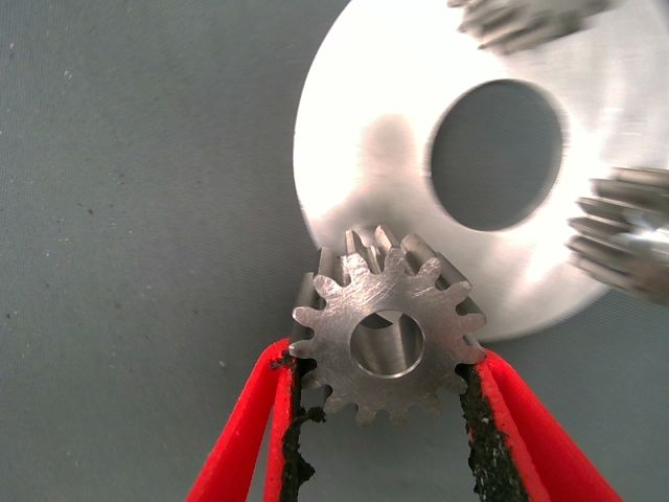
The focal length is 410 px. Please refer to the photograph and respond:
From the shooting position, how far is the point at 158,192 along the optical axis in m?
0.143

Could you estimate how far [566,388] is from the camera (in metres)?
0.181

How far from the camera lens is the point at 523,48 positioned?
12.8cm

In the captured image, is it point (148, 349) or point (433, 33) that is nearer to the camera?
point (433, 33)

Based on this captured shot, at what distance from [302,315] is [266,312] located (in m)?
0.080

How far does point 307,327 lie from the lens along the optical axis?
0.279 feet

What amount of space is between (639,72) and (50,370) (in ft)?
0.795

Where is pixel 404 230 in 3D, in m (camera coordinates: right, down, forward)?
(0.023, -0.009, 0.149)

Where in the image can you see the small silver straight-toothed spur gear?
(387,339)

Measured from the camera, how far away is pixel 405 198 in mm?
145

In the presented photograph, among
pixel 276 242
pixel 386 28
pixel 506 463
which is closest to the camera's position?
pixel 506 463

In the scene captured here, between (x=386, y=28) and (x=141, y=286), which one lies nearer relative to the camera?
(x=386, y=28)

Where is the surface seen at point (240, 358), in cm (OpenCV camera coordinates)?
(-4.0, 4.1, 16.3)

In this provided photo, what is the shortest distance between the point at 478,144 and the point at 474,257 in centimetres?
4.1

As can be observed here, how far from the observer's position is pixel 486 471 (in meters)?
0.074

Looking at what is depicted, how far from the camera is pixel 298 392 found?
81 mm

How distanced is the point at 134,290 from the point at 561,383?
0.183 m

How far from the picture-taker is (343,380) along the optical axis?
84mm
